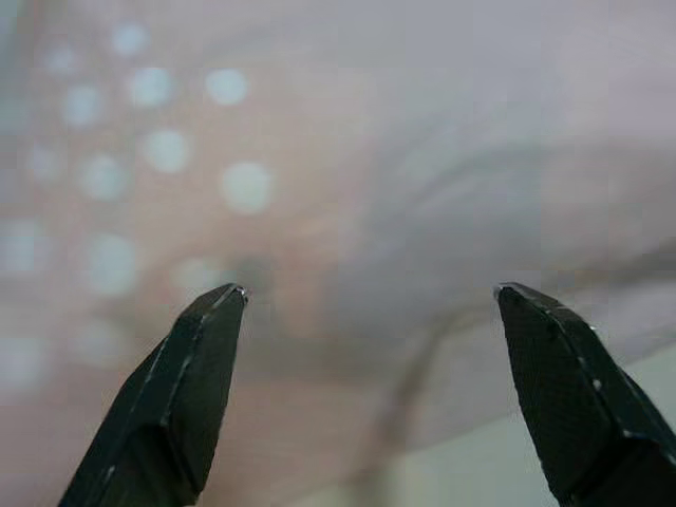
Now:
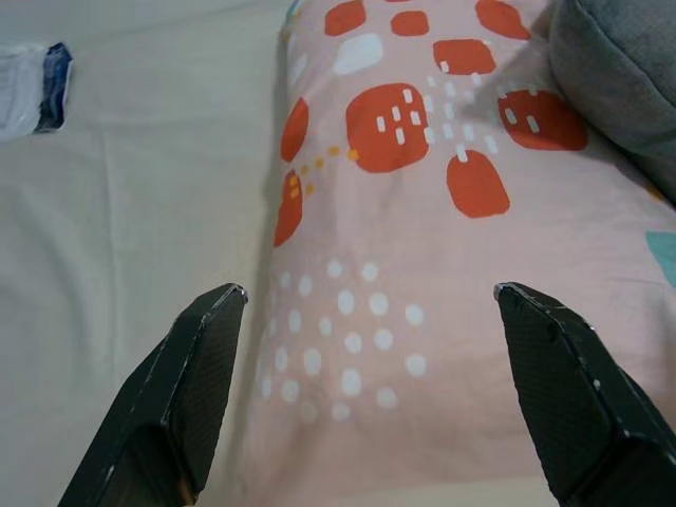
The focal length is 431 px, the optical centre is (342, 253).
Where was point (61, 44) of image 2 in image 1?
out of view
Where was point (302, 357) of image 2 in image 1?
[6, 236]
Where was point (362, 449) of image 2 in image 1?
hidden
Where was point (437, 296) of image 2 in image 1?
[278, 38]
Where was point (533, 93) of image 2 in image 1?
out of view
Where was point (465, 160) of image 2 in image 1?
out of view
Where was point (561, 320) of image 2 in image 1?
on the gripper
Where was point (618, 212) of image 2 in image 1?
out of view
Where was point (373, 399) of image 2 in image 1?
[173, 282]
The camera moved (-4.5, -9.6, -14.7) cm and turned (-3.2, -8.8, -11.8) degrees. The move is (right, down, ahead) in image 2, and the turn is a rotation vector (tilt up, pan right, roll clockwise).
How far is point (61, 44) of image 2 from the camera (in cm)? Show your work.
Match in image 1: out of view, so can't triangulate
Depth ≈ 70.5 cm
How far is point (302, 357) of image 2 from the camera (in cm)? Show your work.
Match in image 1: (6, 236)
Lens distortion: small
Corrected for the turn = (6, 236) rotated by (3.2, 8.8, 11.8) degrees = (111, 159)
Parallax in y = 159 - 357 = -198 px
Pixels from centre = 159 - 253 = -94 px
Depth = (focal length · move down - pixels from centre · move ahead) / parallax = (431 · (-9.6) - (-94) · (-14.7)) / (-198) = (-4137.6 - 1381.8) / (-198) = -5519.4 / (-198) = 27.9 cm
